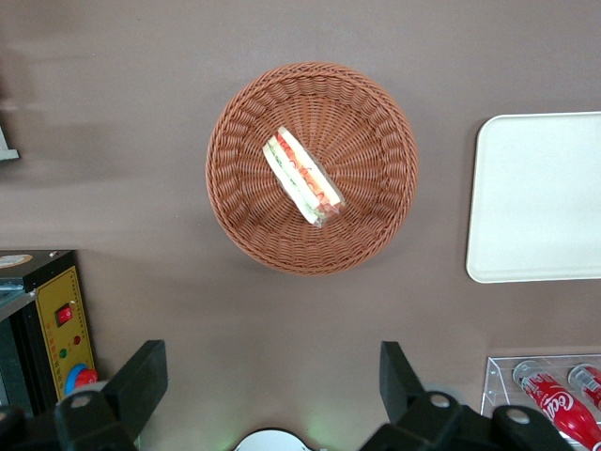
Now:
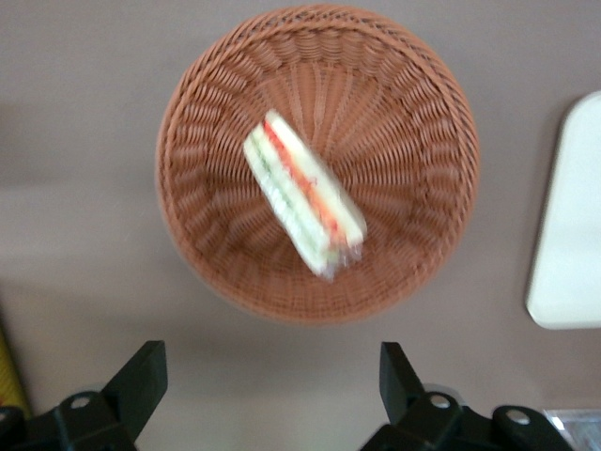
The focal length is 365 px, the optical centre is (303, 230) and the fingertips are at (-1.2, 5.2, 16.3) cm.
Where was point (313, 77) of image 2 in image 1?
[309, 105]
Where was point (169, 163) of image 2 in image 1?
[215, 159]
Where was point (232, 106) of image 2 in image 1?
[255, 124]
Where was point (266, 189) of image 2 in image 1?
[278, 175]
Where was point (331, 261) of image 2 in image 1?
[320, 218]
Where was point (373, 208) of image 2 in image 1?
[350, 193]
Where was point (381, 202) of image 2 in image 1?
[356, 189]
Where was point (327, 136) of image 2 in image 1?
[318, 143]
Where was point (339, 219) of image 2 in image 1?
[325, 191]
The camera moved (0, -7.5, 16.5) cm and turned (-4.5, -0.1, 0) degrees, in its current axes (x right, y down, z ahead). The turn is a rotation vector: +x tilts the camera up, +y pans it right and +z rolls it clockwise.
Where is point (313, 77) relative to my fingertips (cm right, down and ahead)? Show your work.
In image 1: (309, 105)
Lens distortion: small
With the camera's turn undone = (309, 105) rotated by (4.5, 0.1, 0) degrees = (310, 72)
Parallax in y = 72 - 77 = -5 px, too small to triangulate
Depth by eye: about 34.2 cm
Right of the camera = (x - centre x) * depth / focal length = (313 - 303) * 34.2 / 365 = 0.9 cm
Down from the camera = (y - centre y) * depth / focal length = (77 - 230) * 34.2 / 365 = -14.3 cm
Offset = (right, down, depth) - fingertips = (0.9, -14.3, 34.2) - (-1.2, 5.2, 16.3) = (2.1, -19.5, 17.9) cm
Between the fingers? no
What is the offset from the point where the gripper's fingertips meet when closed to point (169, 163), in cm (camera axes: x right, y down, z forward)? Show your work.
In image 1: (215, 159)
Lens distortion: small
With the camera's turn undone = (215, 159) rotated by (4.5, 0.1, 0) degrees = (214, 129)
Parallax in x = 214 - 169 = 45 px
Pixels from centre = 214 - 303 = -89 px
Depth = (focal length * move right - pixels from centre * move ahead) / parallax = (365 * 0 - (-89) * 16.5) / 45 = (0 - (-1468.5)) / 45 = 1468.5 / 45 = 32.6 cm
Right of the camera = (x - centre x) * depth / focal length = (169 - 303) * 32.6 / 365 = -12.0 cm
Down from the camera = (y - centre y) * depth / focal length = (163 - 230) * 32.6 / 365 = -6.0 cm
Offset = (right, down, depth) - fingertips = (-12.0, -6.0, 32.6) - (-1.2, 5.2, 16.3) = (-10.8, -11.2, 16.3) cm
Between the fingers? no
